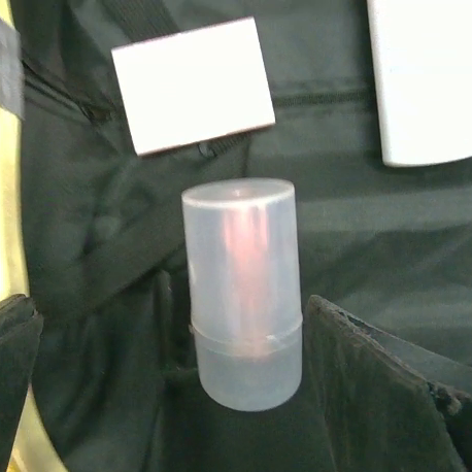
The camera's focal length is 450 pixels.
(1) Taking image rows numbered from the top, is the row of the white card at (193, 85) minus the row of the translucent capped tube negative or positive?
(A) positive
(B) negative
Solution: B
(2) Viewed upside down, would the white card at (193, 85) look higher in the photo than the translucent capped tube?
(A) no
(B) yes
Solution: A
